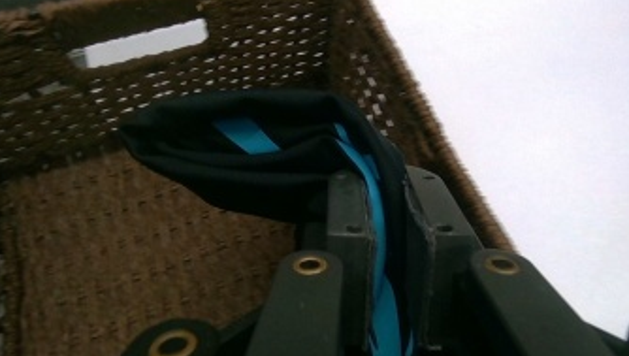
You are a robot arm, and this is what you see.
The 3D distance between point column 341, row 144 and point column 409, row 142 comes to 120 mm.
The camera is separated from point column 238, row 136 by 124 mm.
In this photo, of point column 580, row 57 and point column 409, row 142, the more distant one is point column 580, row 57.
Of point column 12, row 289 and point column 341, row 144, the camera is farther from point column 12, row 289.
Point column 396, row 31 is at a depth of 388 mm.
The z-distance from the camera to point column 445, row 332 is 78 mm.
